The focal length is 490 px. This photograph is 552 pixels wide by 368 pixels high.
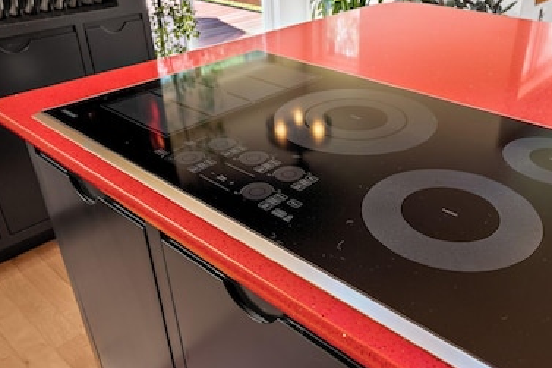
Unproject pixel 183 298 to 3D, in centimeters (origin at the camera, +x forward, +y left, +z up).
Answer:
(84, 15, -18)

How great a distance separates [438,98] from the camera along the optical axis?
3.17ft

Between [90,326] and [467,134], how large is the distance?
103cm

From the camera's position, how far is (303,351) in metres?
0.63

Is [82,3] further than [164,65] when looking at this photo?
Yes

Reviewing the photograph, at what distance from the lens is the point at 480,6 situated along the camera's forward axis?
2.92 m

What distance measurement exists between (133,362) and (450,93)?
0.92 metres

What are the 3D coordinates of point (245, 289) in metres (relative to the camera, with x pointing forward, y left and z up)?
(0.70, 0.04, -0.14)

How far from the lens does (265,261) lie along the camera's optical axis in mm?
578

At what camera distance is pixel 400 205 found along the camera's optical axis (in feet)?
2.10

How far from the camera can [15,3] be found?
1.94 metres

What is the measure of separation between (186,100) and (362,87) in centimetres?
37

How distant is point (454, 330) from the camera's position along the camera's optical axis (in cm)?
45

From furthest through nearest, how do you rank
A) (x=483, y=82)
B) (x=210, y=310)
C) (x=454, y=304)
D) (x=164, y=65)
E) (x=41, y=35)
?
(x=41, y=35), (x=164, y=65), (x=483, y=82), (x=210, y=310), (x=454, y=304)

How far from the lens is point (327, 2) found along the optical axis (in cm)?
332

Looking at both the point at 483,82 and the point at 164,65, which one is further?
the point at 164,65

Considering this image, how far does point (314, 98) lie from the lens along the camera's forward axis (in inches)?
39.1

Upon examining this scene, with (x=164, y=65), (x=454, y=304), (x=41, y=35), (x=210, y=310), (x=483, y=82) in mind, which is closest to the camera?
(x=454, y=304)

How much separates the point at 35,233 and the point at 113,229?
4.61ft

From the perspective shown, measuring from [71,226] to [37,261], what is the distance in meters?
1.19

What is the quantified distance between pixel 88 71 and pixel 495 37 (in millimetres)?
1571

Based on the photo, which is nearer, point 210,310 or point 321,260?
point 321,260

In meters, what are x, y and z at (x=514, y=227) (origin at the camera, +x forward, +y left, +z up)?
(0.58, -0.29, -0.05)
